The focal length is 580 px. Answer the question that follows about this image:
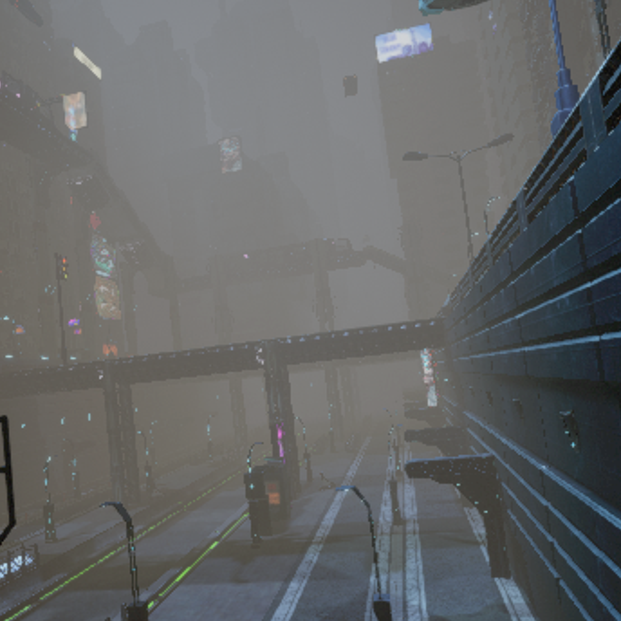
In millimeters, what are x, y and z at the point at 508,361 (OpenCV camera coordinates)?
(6071, 1667, 18455)

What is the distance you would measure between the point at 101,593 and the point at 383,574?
49.3ft

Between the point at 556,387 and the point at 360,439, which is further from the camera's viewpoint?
the point at 360,439

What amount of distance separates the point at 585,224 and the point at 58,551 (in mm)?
35145

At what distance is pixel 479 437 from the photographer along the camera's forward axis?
29.8 meters

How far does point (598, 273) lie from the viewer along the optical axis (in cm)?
1026

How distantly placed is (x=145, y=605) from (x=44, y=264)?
59.2 meters

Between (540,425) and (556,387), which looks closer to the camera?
(556,387)

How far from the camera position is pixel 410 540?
29927mm

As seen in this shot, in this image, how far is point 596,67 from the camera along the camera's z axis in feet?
156

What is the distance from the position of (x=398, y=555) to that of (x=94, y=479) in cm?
4783

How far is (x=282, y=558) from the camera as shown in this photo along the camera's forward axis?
28.7m

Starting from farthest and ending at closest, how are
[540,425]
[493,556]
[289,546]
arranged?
[289,546] > [493,556] > [540,425]

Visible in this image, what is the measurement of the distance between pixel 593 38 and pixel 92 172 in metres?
56.0

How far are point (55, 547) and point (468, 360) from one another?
27.7m

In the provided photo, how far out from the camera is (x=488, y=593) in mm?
22292

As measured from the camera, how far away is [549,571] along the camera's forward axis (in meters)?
16.1

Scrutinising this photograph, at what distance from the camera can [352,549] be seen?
95.9 ft

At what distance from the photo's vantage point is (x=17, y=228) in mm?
74761

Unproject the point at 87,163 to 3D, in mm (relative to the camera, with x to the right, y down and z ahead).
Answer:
(-27914, -18069, 70697)

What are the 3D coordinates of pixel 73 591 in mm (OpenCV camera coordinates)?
(-12913, 15249, 29695)

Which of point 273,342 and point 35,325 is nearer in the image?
point 273,342

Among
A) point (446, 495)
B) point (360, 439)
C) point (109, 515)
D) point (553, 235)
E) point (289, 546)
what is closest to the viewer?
point (553, 235)
